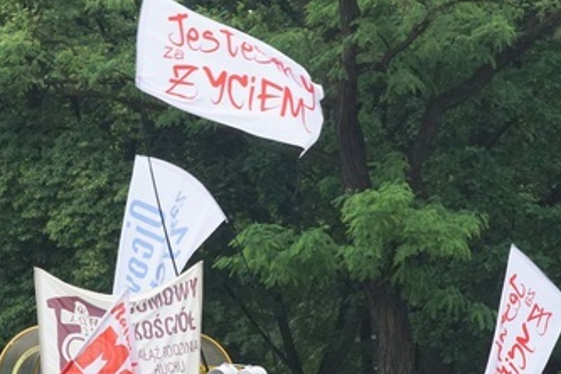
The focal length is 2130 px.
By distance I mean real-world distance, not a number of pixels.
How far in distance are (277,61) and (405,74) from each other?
1202cm

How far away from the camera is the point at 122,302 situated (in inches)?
407

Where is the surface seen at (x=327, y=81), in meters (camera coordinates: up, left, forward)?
(1.49, -0.67, 30.12)

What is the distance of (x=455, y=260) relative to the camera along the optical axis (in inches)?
1206

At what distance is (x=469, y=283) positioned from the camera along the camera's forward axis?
1230 inches

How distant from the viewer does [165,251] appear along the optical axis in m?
18.4

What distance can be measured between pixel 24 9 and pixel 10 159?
258 cm

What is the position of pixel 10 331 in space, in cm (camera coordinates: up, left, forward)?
(-220, 412, 3253)

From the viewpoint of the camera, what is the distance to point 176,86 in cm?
1750

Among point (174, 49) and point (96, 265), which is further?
point (96, 265)

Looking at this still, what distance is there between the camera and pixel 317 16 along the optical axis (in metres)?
29.9

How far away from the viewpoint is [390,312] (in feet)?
101

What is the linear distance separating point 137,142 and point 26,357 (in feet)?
34.3

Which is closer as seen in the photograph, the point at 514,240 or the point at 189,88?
the point at 189,88

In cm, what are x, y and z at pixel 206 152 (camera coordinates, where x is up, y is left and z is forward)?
(54, 117, 3354)

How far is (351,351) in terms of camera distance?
40.5 m

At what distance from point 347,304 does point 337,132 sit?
762 cm

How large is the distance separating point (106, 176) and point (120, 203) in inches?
21.0

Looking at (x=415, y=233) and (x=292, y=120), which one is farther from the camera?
(x=415, y=233)

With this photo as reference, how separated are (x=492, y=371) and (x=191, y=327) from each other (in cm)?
550

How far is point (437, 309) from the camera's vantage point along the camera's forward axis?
2993 cm

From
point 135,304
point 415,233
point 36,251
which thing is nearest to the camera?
point 135,304

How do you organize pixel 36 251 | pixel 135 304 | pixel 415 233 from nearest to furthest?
pixel 135 304, pixel 415 233, pixel 36 251
